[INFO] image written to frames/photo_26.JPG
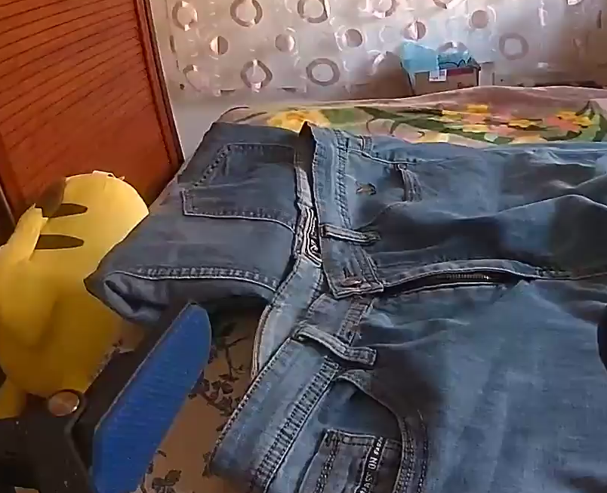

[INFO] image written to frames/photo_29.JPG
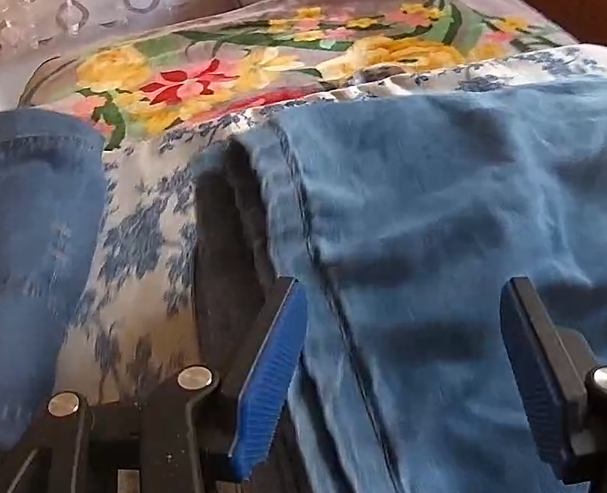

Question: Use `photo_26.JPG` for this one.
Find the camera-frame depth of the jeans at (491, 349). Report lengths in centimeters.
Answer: 28.8 centimeters.

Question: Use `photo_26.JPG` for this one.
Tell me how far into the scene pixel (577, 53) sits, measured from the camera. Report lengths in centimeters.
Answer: 181.0 centimeters.

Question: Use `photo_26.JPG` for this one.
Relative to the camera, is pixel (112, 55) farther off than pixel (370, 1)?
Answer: No.

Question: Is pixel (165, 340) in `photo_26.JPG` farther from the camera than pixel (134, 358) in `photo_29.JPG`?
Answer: No.

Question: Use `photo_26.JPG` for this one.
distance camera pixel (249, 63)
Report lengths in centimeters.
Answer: 208.6 centimeters.

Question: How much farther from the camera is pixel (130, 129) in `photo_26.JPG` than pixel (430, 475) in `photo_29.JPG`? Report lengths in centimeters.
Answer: 99.8 centimeters.

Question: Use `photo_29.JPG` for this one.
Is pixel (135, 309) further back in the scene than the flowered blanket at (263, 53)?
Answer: No.

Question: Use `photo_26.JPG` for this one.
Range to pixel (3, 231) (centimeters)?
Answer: 70.8 centimeters.

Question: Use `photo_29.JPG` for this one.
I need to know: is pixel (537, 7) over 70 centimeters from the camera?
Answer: Yes.

